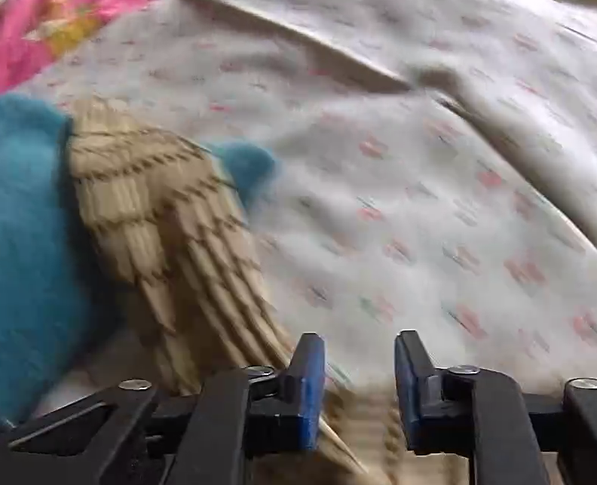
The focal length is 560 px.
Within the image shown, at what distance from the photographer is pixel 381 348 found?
0.851ft

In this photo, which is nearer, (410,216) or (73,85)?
(410,216)

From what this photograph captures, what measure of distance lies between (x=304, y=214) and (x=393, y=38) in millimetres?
175

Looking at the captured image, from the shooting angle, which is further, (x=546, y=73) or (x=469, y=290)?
(x=546, y=73)

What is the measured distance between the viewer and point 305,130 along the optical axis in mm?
352

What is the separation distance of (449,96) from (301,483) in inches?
9.83

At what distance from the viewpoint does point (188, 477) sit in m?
0.066

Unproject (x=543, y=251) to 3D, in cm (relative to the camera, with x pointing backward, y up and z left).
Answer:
(-28.3, -0.6, -13.2)

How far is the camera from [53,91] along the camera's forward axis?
453mm

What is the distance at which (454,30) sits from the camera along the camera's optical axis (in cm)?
38.5

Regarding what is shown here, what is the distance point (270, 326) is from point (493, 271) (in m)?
0.122

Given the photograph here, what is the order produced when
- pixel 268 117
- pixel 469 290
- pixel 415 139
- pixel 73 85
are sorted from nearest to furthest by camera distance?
1. pixel 469 290
2. pixel 415 139
3. pixel 268 117
4. pixel 73 85

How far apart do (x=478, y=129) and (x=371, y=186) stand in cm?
8.0

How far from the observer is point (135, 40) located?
1.581ft

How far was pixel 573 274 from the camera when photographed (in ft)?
0.895

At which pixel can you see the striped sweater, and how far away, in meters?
(176, 240), 0.273 meters

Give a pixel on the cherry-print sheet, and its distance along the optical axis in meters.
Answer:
(546,180), 0.305 meters

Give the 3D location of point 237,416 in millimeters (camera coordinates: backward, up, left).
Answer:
(-82, -26, 9)

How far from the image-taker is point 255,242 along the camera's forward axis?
0.304 meters
